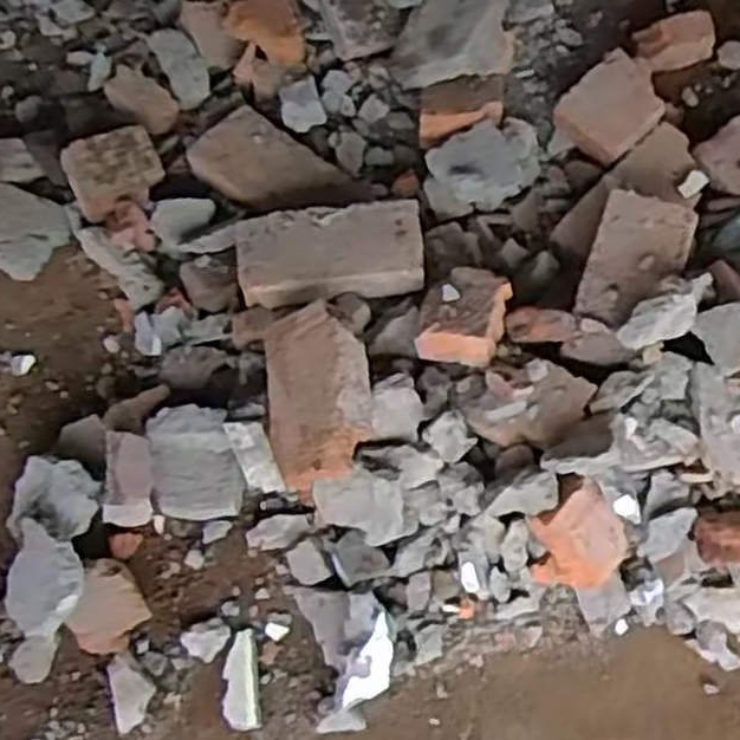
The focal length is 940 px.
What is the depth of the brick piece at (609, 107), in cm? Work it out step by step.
Opposite edges: (572, 145), (650, 70)
Physical span ≈ 11.9 cm
Apparent span = sqrt((650 - 572)^2 + (145 - 70)^2) = 108 px
Depth = focal length * physical span / apparent span = 940 * 11.9 / 108 = 103.6 cm
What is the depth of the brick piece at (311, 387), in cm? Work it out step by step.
Opposite edges: (300, 309), (309, 499)
Physical span ≈ 17.3 cm
Apparent span = sqrt((309 - 300)^2 + (499 - 309)^2) = 190 px
Depth = focal length * physical span / apparent span = 940 * 17.3 / 190 = 85.6 cm
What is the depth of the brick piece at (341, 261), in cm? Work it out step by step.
Opposite edges: (236, 264), (424, 247)
Physical span ≈ 18.8 cm
Apparent span = sqrt((424 - 236)^2 + (264 - 247)^2) = 189 px
Depth = focal length * physical span / apparent span = 940 * 18.8 / 189 = 93.5 cm
